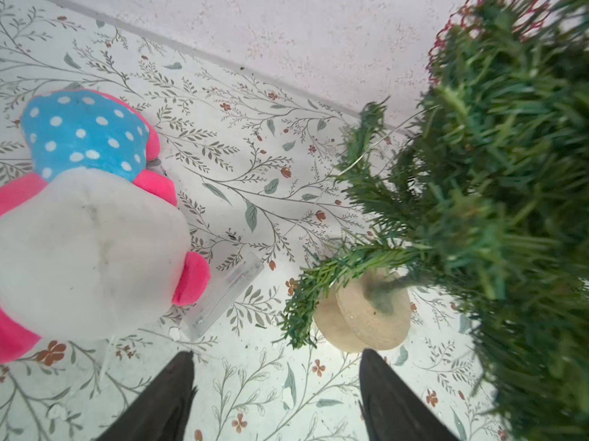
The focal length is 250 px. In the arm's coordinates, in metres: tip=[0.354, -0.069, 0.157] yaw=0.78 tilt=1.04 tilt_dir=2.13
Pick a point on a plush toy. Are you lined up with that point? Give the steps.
Plush toy: at (77, 232)
Going straight down, the gripper lands at: (222, 370)
Error right in the picture ≈ -0.107 m
Error up in the picture ≈ 0.068 m
Picture right, in the arm's axes = (cos(yaw), sin(yaw)) = (cos(0.78), sin(0.78)) = (0.711, 0.703)
Picture up, in the arm's axes = (-sin(yaw), cos(yaw)) = (-0.703, 0.711)
Move = error right × picture right + error up × picture up = -0.107 × (0.711, 0.703) + 0.068 × (-0.703, 0.711) = (-0.124, -0.027) m
Goal = tip + move = (0.354, -0.069) + (-0.124, -0.027) = (0.230, -0.096) m
Length of the move = √((-0.124)² + (-0.027)²) = 0.127 m
Lined up (within 0.02 m)? 0.127 ≥ 0.02, so no
